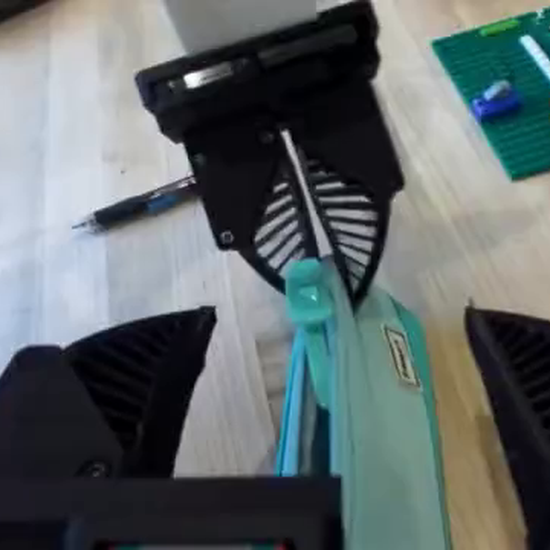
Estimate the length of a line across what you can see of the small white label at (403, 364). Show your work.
Actual size ≈ 3.0 cm
Edges: (393, 329), (410, 385)
Apparent size = sqrt((410 - 393)^2 + (385 - 329)^2) = 59 px
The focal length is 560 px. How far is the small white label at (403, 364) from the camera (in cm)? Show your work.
Distance = focal length * actual size / apparent size = 560 * 3.0 / 59 = 28.5 cm
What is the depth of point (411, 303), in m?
0.345
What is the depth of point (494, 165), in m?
0.394
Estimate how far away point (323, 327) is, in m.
0.227
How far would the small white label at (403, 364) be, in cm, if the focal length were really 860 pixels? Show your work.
Distance = focal length * actual size / apparent size = 860 * 3.0 / 59 = 43.7 cm
